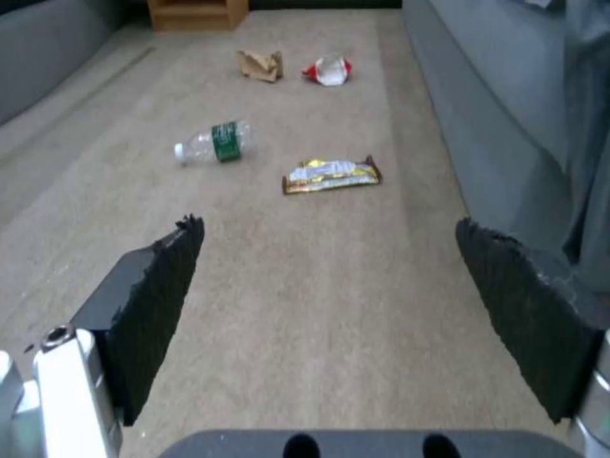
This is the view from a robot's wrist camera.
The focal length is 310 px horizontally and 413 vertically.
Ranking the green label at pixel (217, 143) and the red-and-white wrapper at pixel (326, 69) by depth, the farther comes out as the red-and-white wrapper.
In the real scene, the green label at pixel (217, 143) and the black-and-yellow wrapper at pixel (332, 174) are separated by 26.4 cm, point to point.
